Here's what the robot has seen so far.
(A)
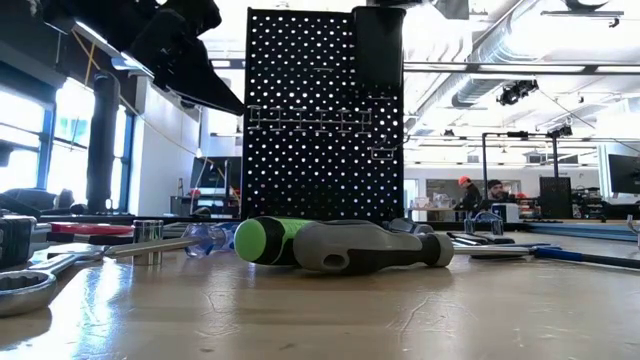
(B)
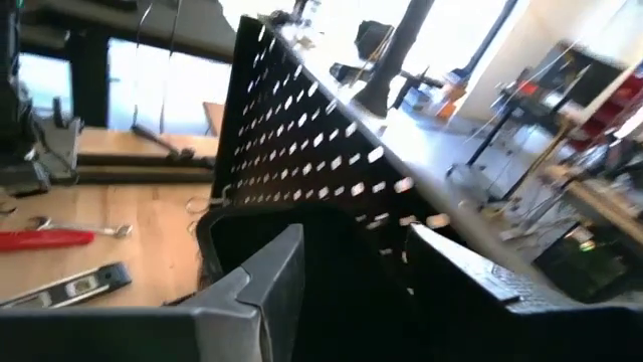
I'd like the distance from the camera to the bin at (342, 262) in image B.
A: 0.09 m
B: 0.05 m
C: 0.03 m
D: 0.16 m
D

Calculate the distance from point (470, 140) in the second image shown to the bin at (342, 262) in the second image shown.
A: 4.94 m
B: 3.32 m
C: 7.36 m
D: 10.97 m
A

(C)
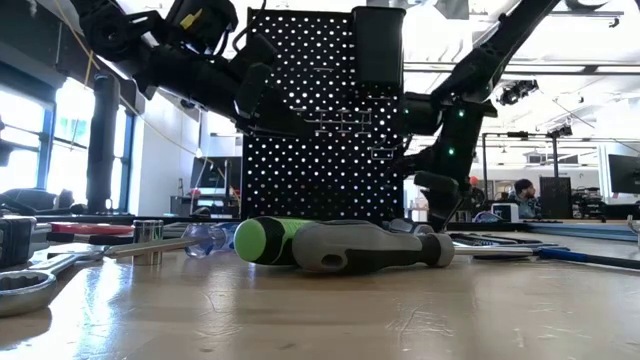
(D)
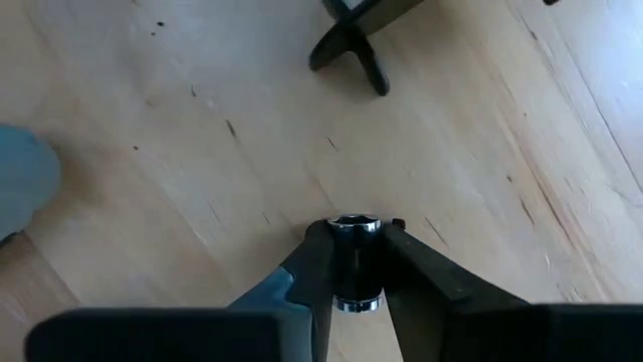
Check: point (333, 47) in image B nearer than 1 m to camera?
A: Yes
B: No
B

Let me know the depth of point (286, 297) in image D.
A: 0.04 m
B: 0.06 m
B

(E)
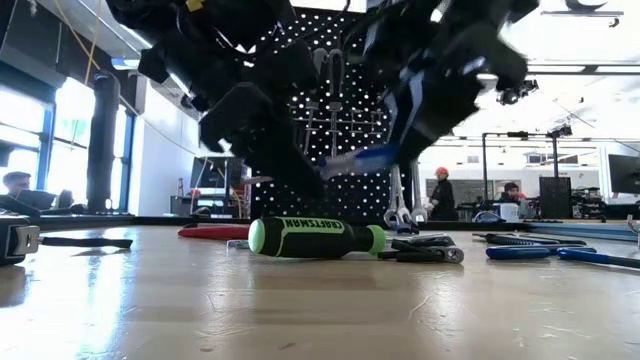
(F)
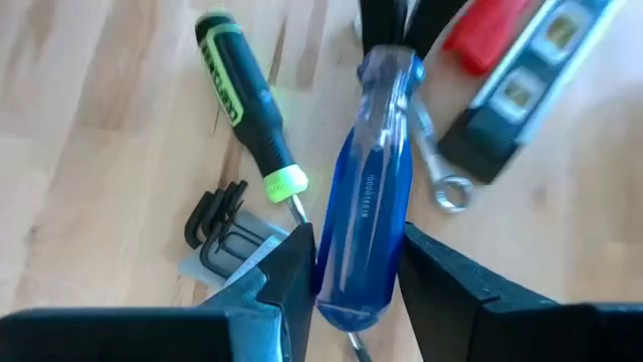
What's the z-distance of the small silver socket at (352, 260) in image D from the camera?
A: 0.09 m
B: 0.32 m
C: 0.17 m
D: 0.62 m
A

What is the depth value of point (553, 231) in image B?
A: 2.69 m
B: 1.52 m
A

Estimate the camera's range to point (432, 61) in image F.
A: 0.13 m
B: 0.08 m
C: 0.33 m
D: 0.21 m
D

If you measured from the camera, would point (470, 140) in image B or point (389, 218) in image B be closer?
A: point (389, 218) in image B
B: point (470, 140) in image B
A

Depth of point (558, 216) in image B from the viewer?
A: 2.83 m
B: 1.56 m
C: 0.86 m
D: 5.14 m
A

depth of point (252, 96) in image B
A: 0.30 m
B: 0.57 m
A

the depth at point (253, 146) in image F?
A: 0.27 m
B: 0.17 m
B

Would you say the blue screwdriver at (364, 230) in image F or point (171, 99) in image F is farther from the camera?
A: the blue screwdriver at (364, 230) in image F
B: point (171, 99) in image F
B

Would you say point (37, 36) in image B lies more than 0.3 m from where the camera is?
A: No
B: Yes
B

